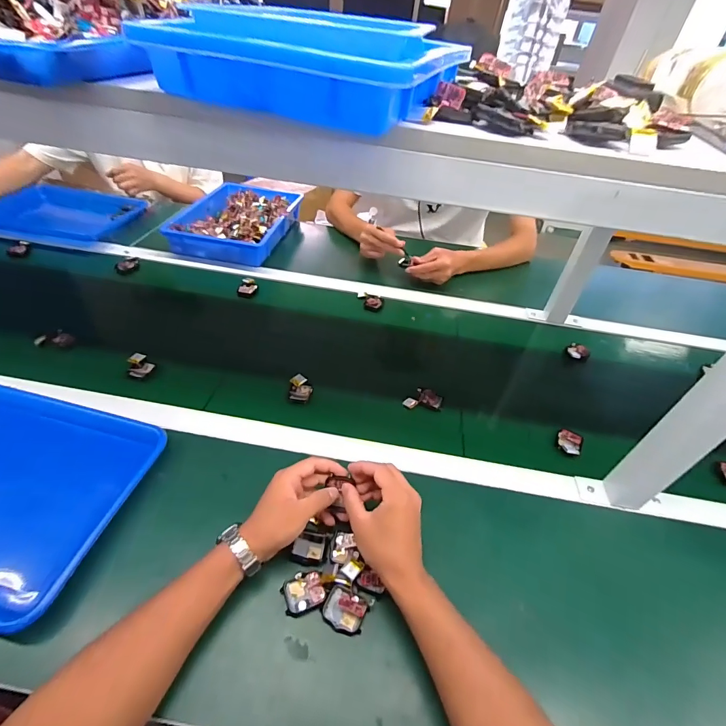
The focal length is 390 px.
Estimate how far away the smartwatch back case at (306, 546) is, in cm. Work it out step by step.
Edge pixels: (291, 547), (326, 547)
Real size ≈ 4.3 cm
Size in the image = 326 - 291 = 35 px
Distance from the camera = focal length * real size / size in the image = 390 * 4.3 / 35 = 47.9 cm
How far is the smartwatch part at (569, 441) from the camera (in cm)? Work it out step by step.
Edge pixels: (569, 430), (569, 456)
Real size ≈ 4.0 cm
Size in the image = 456 - 430 = 26 px
Distance from the camera = focal length * real size / size in the image = 390 * 4.0 / 26 = 60.0 cm
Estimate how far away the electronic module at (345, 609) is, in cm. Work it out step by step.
Edge pixels: (353, 589), (336, 631)
Real size ≈ 5.0 cm
Size in the image = sqrt((353 - 336)^2 + (631 - 589)^2) = 45 px
Distance from the camera = focal length * real size / size in the image = 390 * 5.0 / 45 = 43.3 cm
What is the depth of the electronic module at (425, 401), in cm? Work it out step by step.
Edge pixels: (402, 401), (442, 403)
Real size ≈ 6.7 cm
Size in the image = sqrt((442 - 402)^2 + (403 - 401)^2) = 40 px
Distance from the camera = focal length * real size / size in the image = 390 * 6.7 / 40 = 65.3 cm
